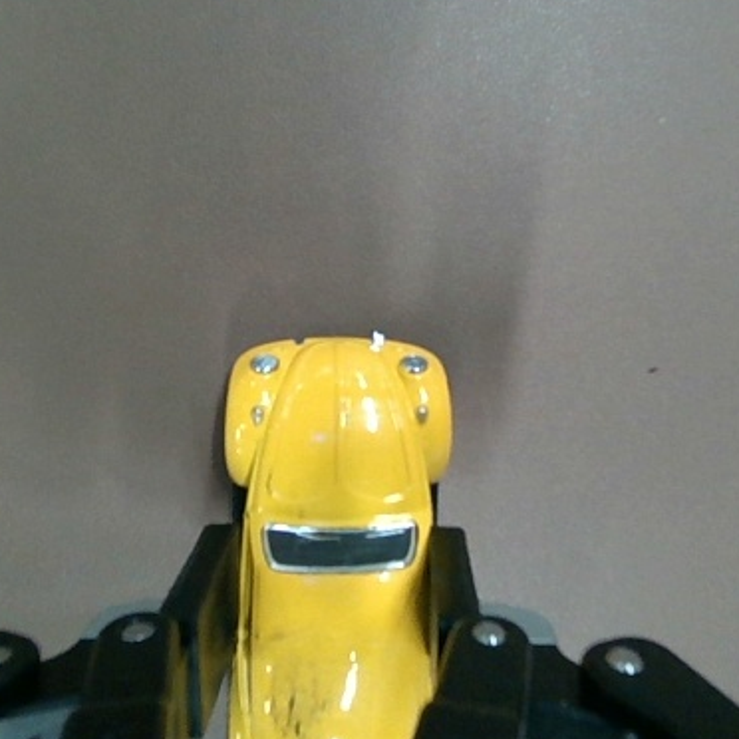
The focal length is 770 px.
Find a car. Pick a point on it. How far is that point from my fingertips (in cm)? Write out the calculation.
Where the fingertips would meet: pixel (337, 571), depth ~ 16.4 cm
Car: pixel (338, 549), depth ~ 13.7 cm
Ahead = object depth - fingertip depth = 13.7 - 16.4 = -2.7 cm
Right of the fingertips ~ 0.2 cm
Down from the fingertips ~ -1.4 cm
Distance = sqrt(ahead**2 + right**2 + down**2) = sqrt((-2.7)**2 + 0.2**2 + (-1.4)**2) = 3.0 cm
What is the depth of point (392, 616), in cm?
13.6
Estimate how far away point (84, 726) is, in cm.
9.0
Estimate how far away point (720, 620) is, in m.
0.18
